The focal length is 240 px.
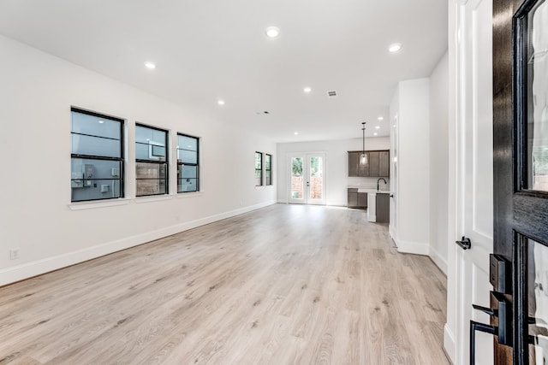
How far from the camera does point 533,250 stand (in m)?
0.65

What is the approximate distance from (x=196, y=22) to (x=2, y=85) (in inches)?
92.4

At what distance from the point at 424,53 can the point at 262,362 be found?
366cm

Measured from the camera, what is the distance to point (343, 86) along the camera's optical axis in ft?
13.5

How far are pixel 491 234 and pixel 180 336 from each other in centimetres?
211

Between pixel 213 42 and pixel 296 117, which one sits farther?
pixel 296 117

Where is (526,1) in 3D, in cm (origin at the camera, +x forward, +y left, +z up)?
(67, -69, 50)

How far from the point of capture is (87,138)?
3717mm

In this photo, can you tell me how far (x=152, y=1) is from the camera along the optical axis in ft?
7.04

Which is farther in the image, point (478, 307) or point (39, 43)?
point (39, 43)

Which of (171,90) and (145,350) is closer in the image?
(145,350)

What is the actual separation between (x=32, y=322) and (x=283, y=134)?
772 cm

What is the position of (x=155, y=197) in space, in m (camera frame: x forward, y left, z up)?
(4.73, 2.29, -0.28)

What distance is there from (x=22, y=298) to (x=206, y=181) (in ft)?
13.2

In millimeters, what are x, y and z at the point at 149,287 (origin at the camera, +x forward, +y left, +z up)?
(2721, 1384, -1170)

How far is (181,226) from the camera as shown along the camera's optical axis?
5.37m

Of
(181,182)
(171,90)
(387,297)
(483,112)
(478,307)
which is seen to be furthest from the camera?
(181,182)

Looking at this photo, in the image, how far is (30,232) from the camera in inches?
118

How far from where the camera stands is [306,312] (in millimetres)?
2232

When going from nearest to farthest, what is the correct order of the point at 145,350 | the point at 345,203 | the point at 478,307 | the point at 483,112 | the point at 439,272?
1. the point at 478,307
2. the point at 483,112
3. the point at 145,350
4. the point at 439,272
5. the point at 345,203

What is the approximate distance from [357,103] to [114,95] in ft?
14.7

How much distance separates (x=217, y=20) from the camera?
2.41m

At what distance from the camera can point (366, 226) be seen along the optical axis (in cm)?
606
